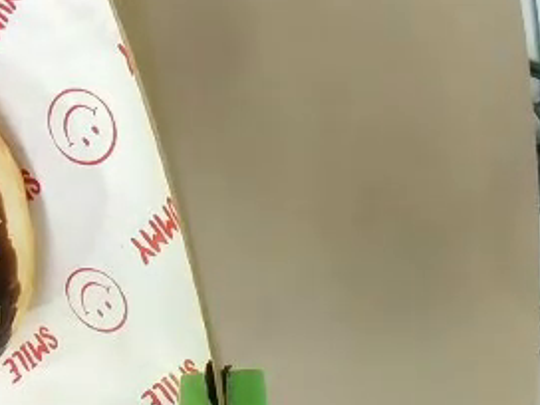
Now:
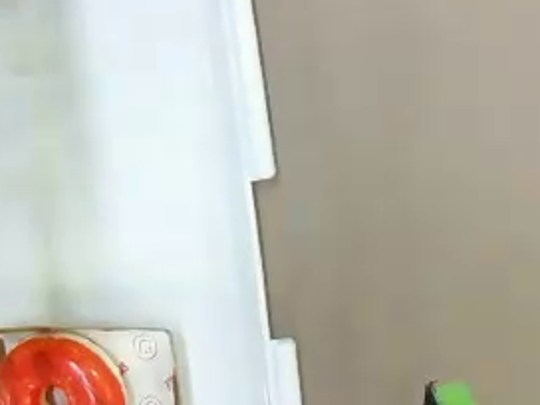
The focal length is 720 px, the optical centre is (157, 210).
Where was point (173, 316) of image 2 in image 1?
hidden
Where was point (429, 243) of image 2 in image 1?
[270, 172]
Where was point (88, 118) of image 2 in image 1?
out of view
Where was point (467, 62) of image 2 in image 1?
out of view
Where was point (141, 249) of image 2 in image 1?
out of view
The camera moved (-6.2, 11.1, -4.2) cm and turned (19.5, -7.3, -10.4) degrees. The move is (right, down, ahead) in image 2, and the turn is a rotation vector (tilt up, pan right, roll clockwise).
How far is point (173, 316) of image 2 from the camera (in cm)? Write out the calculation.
In image 1: hidden, so can't triangulate
Estimated depth ≈ 46.3 cm
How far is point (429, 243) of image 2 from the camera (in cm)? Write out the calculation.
In image 1: (270, 172)
Lens distortion: too large to triangulate
Estimated depth ≈ 42.5 cm
